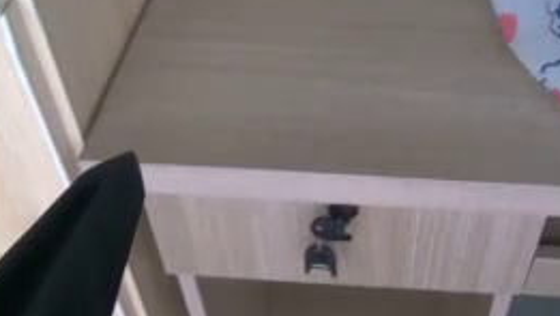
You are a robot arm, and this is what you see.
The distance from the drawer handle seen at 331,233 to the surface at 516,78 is 17.5 cm.
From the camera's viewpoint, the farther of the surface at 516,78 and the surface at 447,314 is the surface at 447,314.
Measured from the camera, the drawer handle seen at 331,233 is 48.7 cm away.
